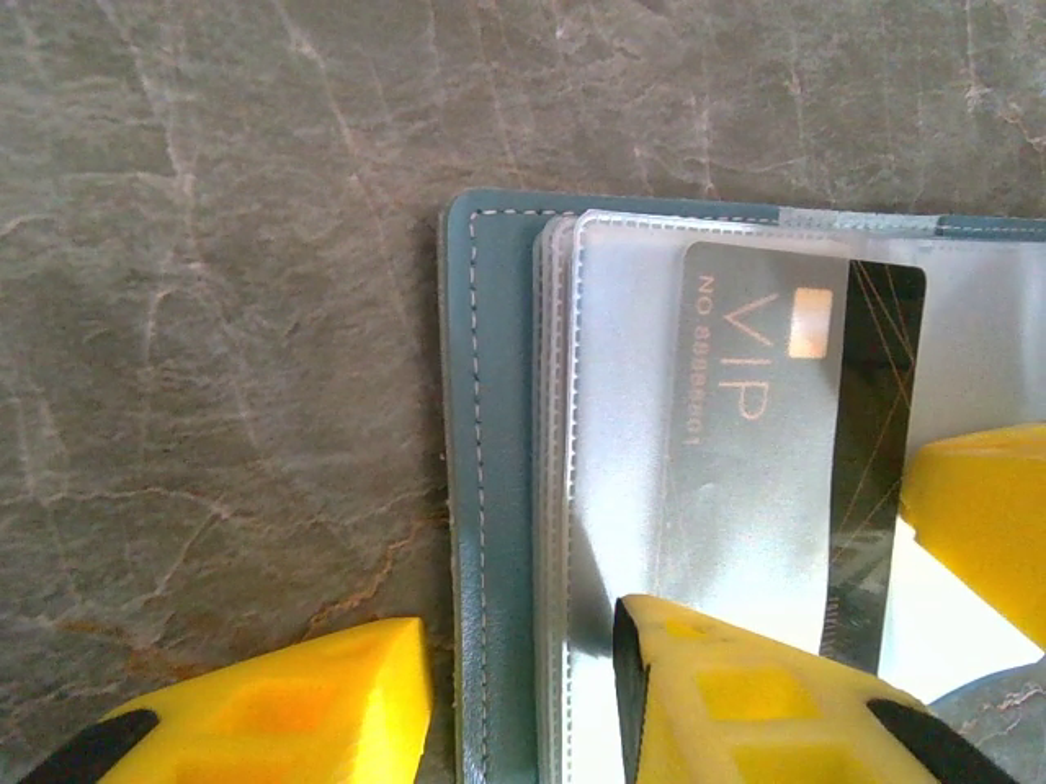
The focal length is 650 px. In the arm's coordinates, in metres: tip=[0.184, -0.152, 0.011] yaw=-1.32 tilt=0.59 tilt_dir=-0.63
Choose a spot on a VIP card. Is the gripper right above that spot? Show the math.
VIP card: pixel (801, 441)
Going straight down, the gripper lands at: (523, 631)
Offset right in the picture: about 0.047 m
Offset up in the picture: about 0.024 m
Picture right, in the arm's axes = (cos(yaw), sin(yaw)) = (cos(-1.32), sin(-1.32)) = (0.248, -0.969)
Picture up, in the arm's axes = (-sin(yaw), cos(yaw)) = (0.969, 0.248)
Move = offset right * picture right + offset up * picture up = 0.047 * (0.248, -0.969) + 0.024 * (0.969, 0.248) = (0.035, -0.040) m
New position = tip + move = (0.184, -0.152) + (0.035, -0.040) = (0.219, -0.192) m
Distance to move = sqrt(0.035^2 + (-0.040)^2) = 0.053 m
Lined up (within 0.02 m)? 0.053 >= 0.02, so no
